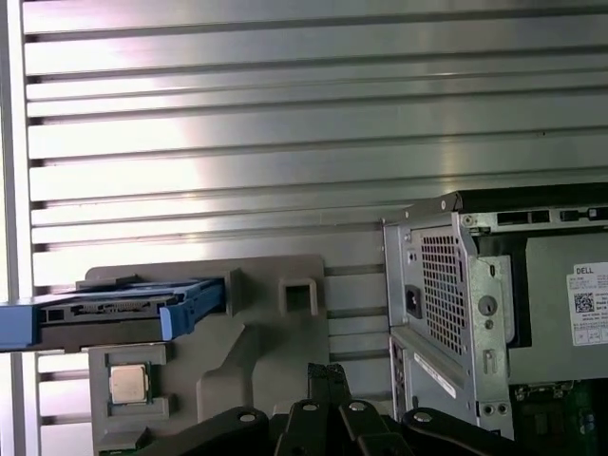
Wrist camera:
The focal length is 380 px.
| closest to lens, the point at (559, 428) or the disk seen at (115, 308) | The disk seen at (115, 308). |
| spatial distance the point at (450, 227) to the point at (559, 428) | 24.8 cm. |
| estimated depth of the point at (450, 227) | 23.0 cm. |
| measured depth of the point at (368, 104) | 35.6 cm. |
